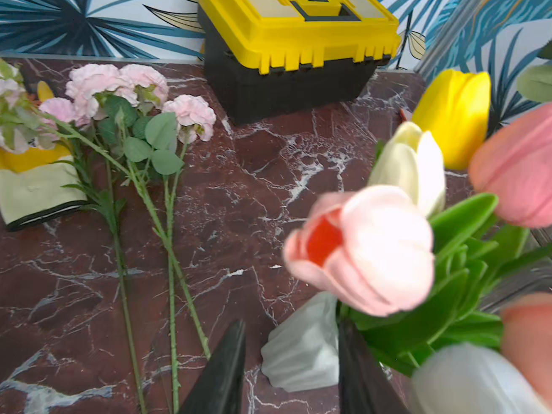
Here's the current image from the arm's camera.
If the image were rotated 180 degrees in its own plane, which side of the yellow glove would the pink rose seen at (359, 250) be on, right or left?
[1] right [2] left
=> 2
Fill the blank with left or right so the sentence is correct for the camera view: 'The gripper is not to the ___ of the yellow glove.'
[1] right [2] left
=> 2
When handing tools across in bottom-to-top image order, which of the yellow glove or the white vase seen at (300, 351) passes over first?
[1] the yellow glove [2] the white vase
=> 2
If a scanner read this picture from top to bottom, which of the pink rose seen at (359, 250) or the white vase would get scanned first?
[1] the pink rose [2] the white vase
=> 1
